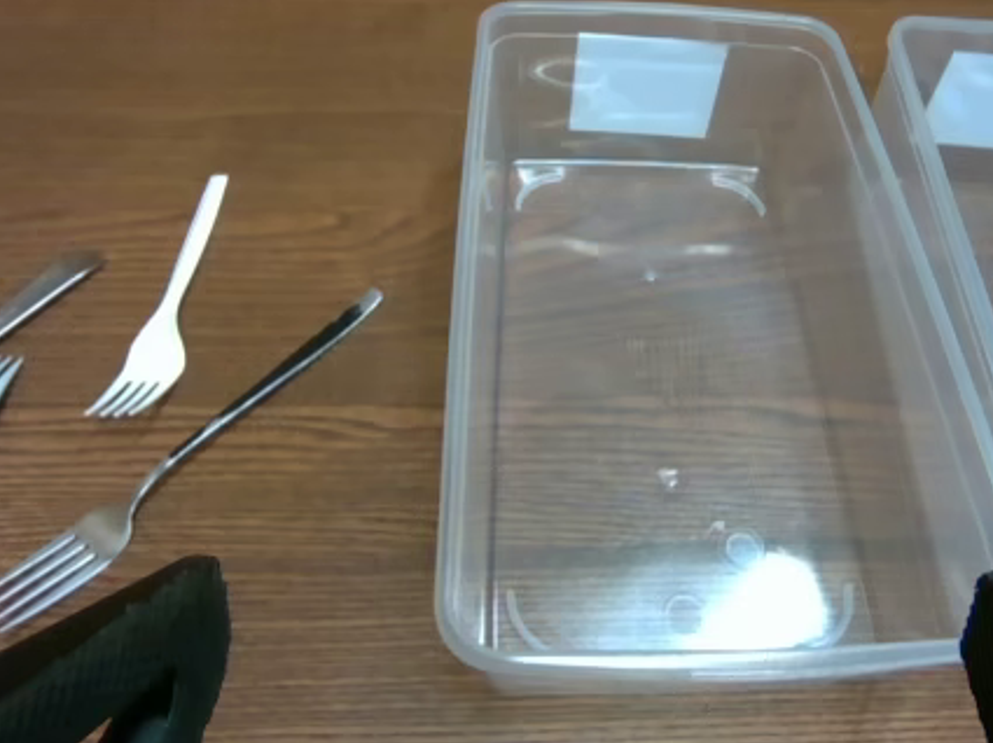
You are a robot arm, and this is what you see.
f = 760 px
can u tell if the metal handle @ (x=309, y=351) is left or right of gripper
Return JSON.
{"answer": "left"}

Tell me the sideways offset of the white fork @ (x=160, y=358) relative to the end effector. Report lengths in mm. Return JSON. Count right as positive.
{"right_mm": -207}

What is the projected distance from the fingertips to the metal handle @ (x=309, y=351) along the approach direction (mm)? Return JSON.
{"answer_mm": 252}

